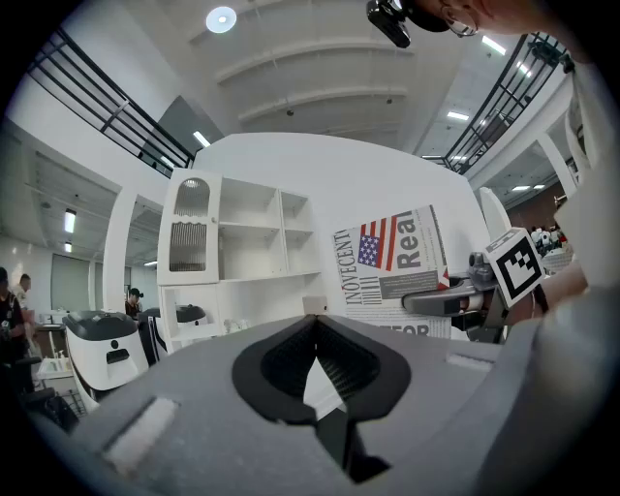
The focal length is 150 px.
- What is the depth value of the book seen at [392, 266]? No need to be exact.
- 21 centimeters.
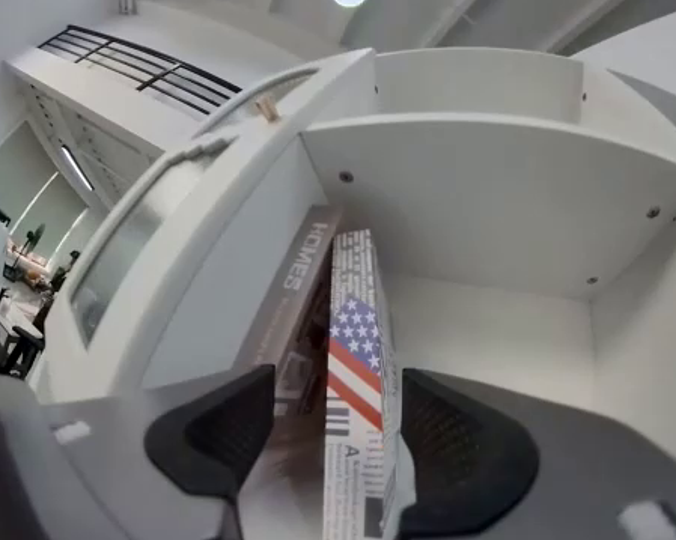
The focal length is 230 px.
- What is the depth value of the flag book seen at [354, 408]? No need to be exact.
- 13 centimeters.
